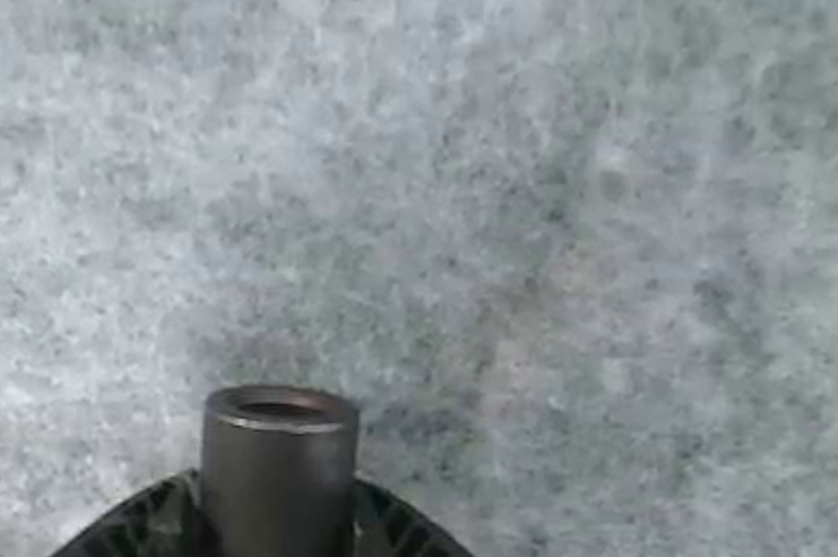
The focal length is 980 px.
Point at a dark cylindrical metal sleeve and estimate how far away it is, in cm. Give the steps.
Pixel: (277, 441)
Opposite edges: (214, 542), (337, 551)
Size in pixels = sqrt((337 - 214)**2 + (551 - 542)**2) = 123 px
Physical size ~ 1.5 cm
Depth = focal length * physical size / size in pixels = 980 * 1.5 / 123 = 12.0 cm
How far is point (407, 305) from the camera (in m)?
0.128
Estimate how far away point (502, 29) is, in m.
0.121
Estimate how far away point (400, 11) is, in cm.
12.1
